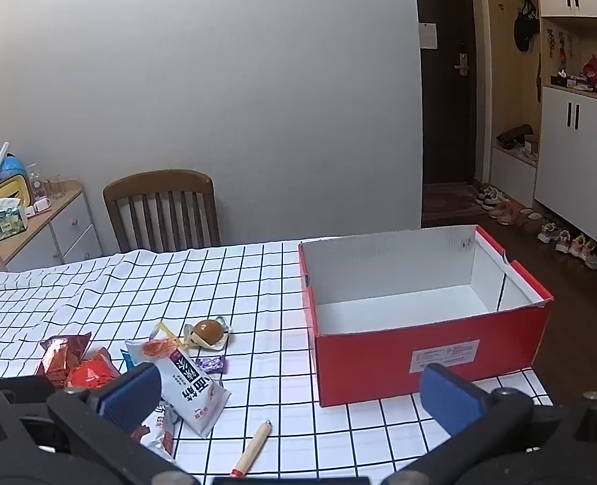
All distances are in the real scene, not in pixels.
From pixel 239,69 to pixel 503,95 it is 229 centimeters.
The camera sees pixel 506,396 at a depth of 8 centimeters.
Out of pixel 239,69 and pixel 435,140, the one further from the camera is pixel 435,140.
